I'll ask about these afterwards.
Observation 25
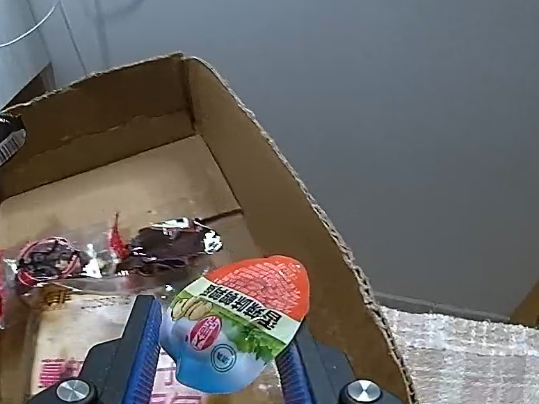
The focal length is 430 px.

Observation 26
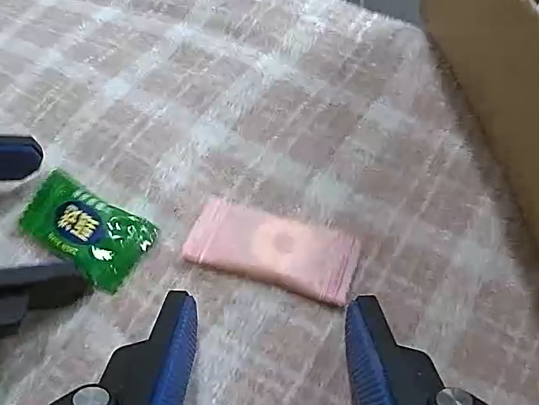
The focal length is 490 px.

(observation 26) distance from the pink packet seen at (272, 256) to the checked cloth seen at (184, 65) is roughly 94 mm
